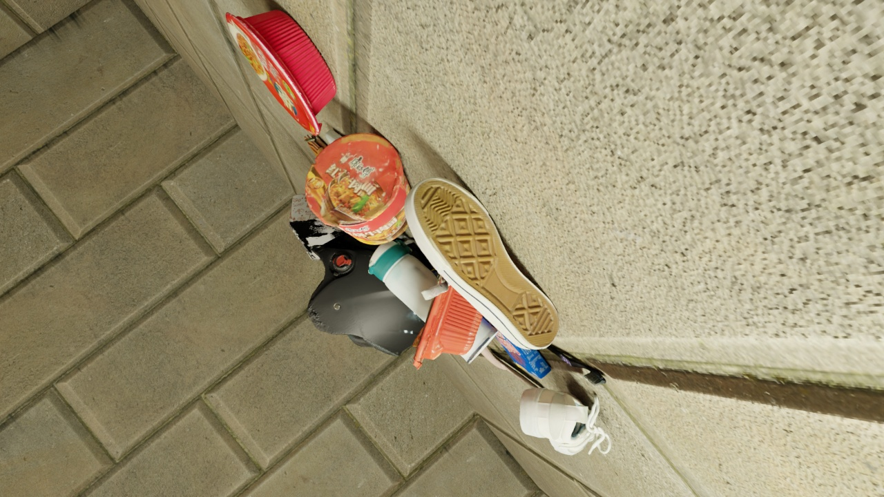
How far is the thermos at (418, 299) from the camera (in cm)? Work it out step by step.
Edge pixels: (373, 252), (482, 352)
Actual size across the line of sight ≈ 22.7 cm
Size in pixels = sqrt((482 - 373)^2 + (352 - 252)^2) = 148 px
Focal length ≈ 630 px
Depth = focal length * actual size / size in pixels = 630 * 22.7 / 148 = 96.6 cm
